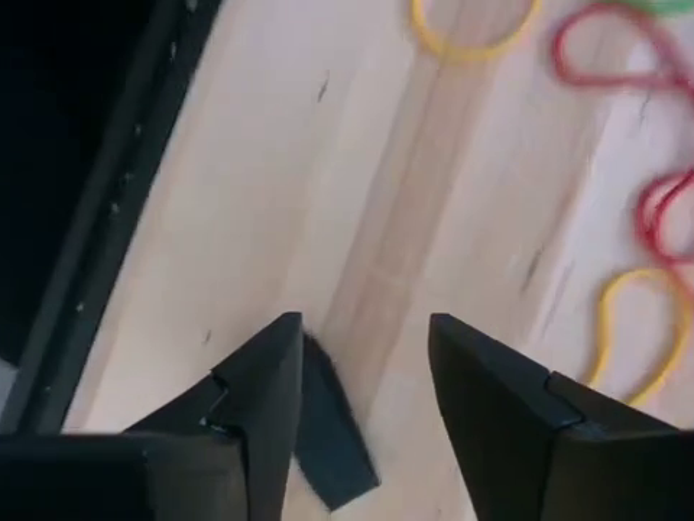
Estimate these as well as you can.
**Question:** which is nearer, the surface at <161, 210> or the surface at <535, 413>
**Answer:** The nearer one is the surface at <535, 413>.

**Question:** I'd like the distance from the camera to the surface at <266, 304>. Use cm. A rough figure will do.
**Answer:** Somewhere near 16 cm.

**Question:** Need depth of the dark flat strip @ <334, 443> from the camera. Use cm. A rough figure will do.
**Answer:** 16 cm.

